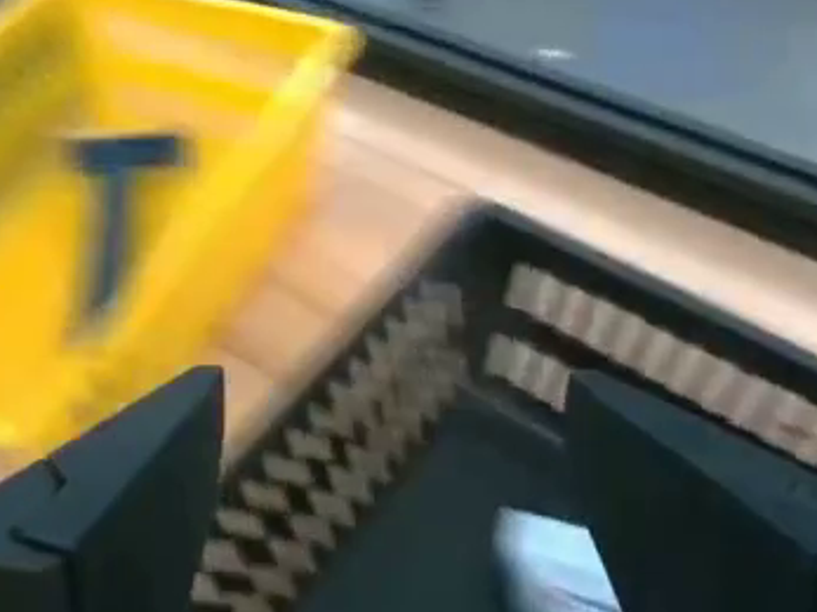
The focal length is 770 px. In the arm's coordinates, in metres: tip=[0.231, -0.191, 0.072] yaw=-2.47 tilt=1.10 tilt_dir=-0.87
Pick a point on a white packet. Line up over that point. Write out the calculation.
White packet: pixel (568, 573)
Spot straight below the gripper: (406, 600)
Offset right in the image: about 0.034 m
Offset up in the image: about 0.001 m
Image right, in the arm's axes = (cos(yaw), sin(yaw)) = (cos(-2.47), sin(-2.47)) = (-0.783, -0.622)
Image up, in the arm's axes = (-sin(yaw), cos(yaw)) = (0.622, -0.783)
Move = offset right * image right + offset up * image up = 0.034 * (-0.783, -0.622) + 0.001 * (0.622, -0.783) = (-0.026, -0.022) m
Target = tip + move = (0.231, -0.191) + (-0.026, -0.022) = (0.205, -0.213) m
Length of the move = sqrt((-0.026)^2 + (-0.022)^2) = 0.034 m
Lined up to begin with (within 0.02 m)? 0.034 >= 0.02, so no
